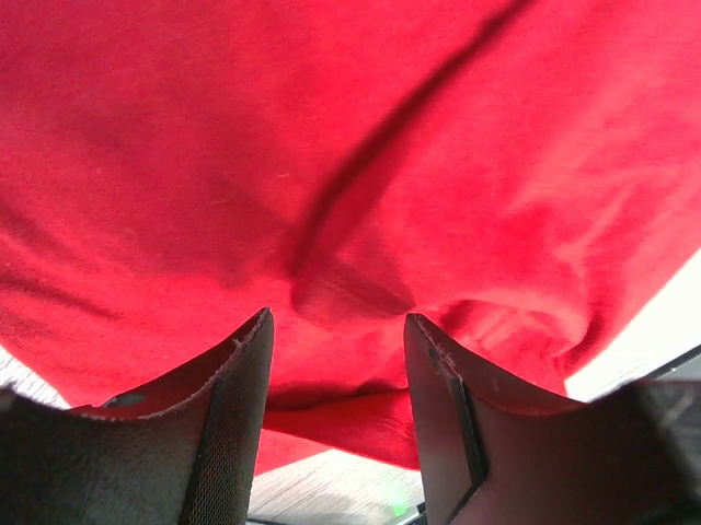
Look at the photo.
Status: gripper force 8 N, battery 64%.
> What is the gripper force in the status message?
8 N
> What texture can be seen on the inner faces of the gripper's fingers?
They have a fine, ridged texture.
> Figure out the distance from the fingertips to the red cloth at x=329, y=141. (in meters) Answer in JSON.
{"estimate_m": 0.059}
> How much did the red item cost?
The photo can't show what it cost, so I can't tell.
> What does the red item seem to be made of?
It seems to be made of soft fabric.
